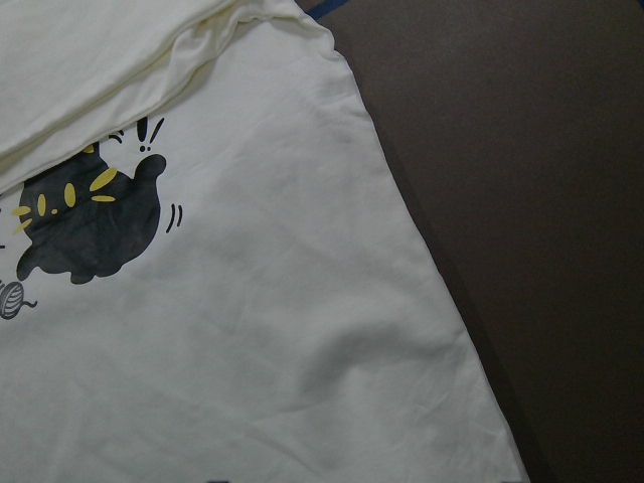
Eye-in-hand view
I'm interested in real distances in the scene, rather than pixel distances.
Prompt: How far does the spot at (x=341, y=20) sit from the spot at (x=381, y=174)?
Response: 11.5 centimetres

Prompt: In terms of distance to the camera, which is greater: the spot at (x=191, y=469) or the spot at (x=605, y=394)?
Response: the spot at (x=191, y=469)

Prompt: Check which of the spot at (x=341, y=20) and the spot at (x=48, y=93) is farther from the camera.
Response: the spot at (x=48, y=93)

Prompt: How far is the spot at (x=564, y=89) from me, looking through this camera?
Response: 26.9 centimetres

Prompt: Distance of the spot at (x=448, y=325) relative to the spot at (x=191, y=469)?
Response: 19.5 centimetres

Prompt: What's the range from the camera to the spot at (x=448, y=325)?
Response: 27.0 centimetres

